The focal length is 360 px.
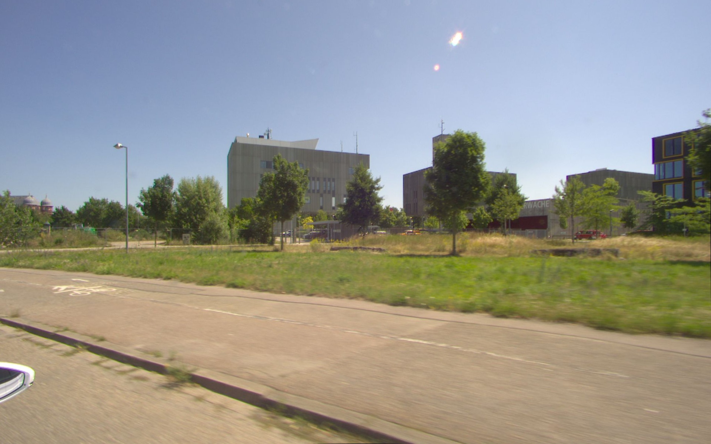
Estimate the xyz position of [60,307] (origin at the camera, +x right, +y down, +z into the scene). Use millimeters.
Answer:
(-5542, 1415, 6825)

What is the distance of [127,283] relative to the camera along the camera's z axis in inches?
380

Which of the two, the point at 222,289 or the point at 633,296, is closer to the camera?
the point at 633,296

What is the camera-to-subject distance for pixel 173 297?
25.3 feet

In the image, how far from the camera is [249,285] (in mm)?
8828

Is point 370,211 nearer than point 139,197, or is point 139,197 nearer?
point 139,197

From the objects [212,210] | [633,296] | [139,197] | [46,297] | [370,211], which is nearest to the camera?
[633,296]

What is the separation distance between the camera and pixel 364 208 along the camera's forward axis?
41378 mm

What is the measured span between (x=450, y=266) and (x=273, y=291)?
23.6 ft

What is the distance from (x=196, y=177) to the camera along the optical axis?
50.0 meters

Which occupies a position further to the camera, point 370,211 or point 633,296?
point 370,211

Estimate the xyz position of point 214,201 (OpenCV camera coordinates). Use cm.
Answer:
(-1874, -344, 4833)

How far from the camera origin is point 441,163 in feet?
69.0

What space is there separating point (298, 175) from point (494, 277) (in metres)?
18.9

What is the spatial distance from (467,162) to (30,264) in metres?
21.2

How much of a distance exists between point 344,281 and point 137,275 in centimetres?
666

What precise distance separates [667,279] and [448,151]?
1293cm

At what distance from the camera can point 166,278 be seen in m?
10.4

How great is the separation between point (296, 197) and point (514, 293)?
21306 millimetres

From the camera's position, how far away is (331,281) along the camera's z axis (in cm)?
915

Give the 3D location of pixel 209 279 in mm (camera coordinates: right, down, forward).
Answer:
(-3817, 1287, 9505)

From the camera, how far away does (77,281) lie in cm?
1006

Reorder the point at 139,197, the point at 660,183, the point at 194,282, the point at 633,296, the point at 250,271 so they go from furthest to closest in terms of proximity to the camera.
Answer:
the point at 660,183 > the point at 139,197 > the point at 250,271 > the point at 194,282 > the point at 633,296
